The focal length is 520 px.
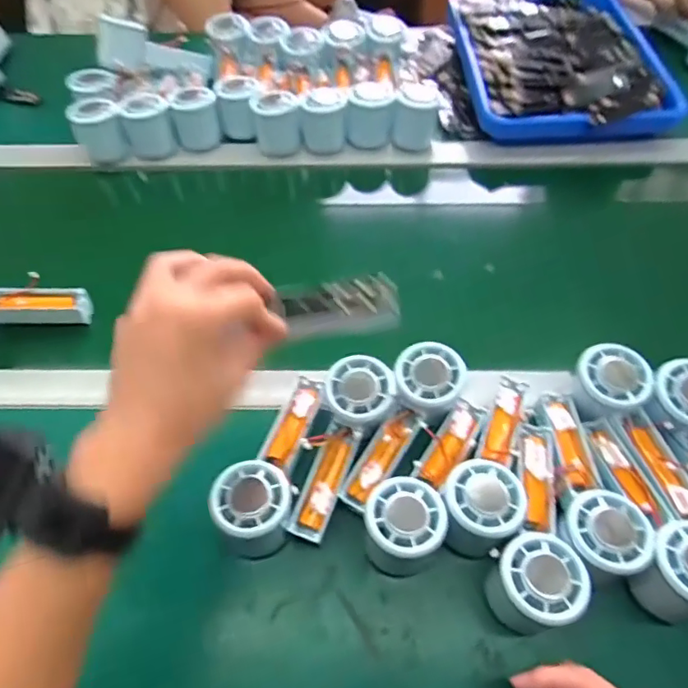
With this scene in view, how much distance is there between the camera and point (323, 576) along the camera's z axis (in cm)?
39.9

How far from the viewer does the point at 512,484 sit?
0.379 m

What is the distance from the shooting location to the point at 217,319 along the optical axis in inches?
11.76

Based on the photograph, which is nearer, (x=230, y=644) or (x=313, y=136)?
(x=230, y=644)

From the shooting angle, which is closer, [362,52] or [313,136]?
[313,136]

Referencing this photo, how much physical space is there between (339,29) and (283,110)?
7.76 inches

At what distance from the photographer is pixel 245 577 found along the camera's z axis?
0.395 m

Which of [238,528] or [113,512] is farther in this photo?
[238,528]

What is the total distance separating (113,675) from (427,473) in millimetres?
265

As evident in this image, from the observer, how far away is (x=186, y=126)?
2.191ft

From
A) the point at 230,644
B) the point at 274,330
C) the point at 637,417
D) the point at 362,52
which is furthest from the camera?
the point at 362,52

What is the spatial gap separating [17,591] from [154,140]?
57.0cm

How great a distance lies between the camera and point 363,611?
1.266 feet

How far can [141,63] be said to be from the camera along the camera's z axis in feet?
2.312

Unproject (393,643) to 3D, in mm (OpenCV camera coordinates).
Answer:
(36, 220, 374)

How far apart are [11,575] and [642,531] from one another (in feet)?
1.275

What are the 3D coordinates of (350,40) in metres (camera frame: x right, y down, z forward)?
(0.009, -0.420, 0.733)

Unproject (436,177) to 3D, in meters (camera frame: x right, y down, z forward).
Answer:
(0.131, -0.235, 0.742)

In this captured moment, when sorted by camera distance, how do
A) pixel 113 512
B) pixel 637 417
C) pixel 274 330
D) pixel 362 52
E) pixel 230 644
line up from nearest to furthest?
1. pixel 113 512
2. pixel 274 330
3. pixel 230 644
4. pixel 637 417
5. pixel 362 52

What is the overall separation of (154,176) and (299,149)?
0.207 m

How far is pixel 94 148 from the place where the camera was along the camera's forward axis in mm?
662

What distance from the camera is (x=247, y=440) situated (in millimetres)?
435

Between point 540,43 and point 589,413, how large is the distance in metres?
0.556
